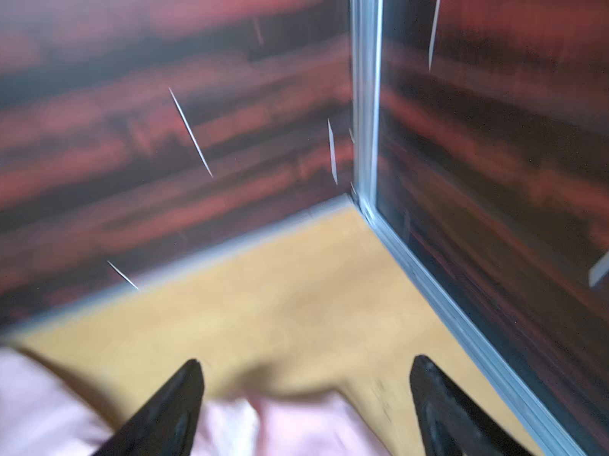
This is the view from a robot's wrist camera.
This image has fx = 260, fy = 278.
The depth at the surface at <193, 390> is 8.6 centimetres.
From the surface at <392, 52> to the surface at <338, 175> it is 22.3 centimetres.
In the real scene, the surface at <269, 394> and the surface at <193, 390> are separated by 28.2 centimetres, point to point.
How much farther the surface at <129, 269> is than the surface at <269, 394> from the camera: 16.3 centimetres.
